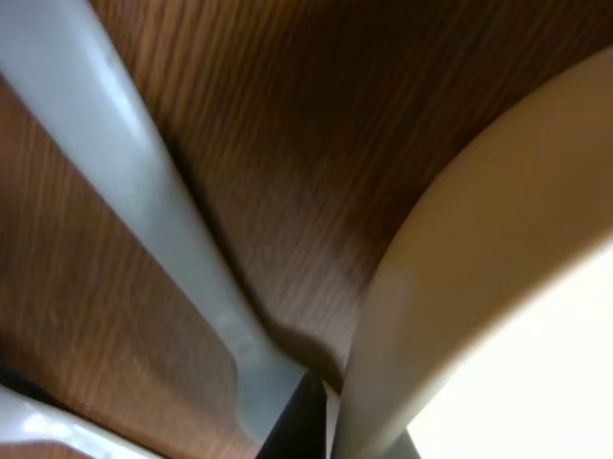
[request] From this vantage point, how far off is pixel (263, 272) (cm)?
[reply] Depth: 11.8 cm.
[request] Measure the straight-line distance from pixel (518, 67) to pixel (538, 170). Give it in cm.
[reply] Looks like 3.8 cm.
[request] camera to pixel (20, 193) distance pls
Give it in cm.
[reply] 10.8 cm.
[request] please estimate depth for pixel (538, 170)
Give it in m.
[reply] 0.061 m.
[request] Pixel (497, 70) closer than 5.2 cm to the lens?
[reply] No
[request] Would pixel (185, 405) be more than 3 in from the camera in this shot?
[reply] Yes
